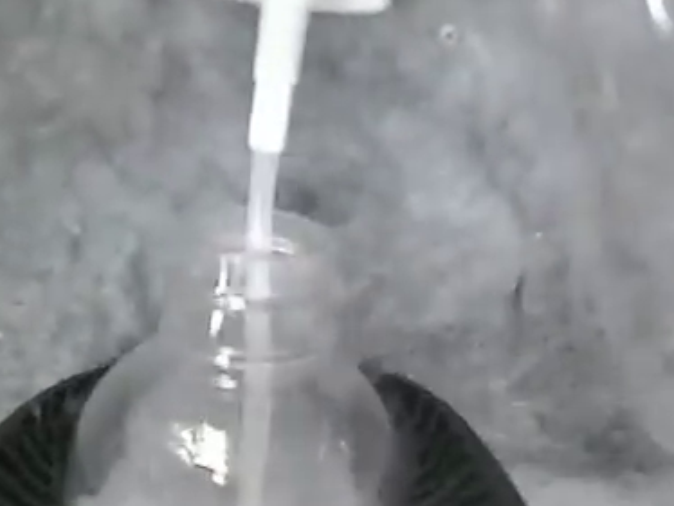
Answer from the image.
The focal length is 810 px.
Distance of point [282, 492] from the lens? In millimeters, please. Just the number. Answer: 116
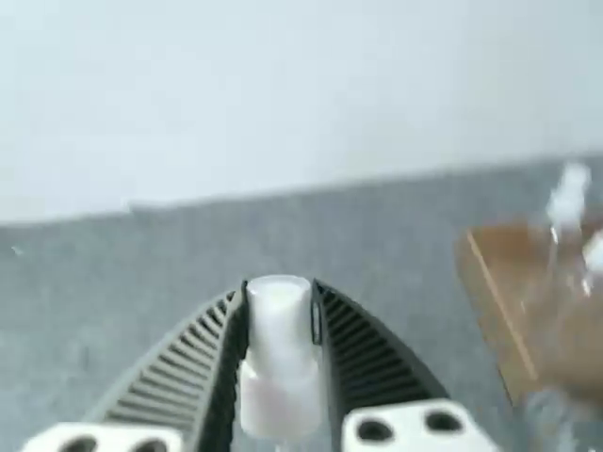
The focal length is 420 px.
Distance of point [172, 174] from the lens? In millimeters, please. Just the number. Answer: 520
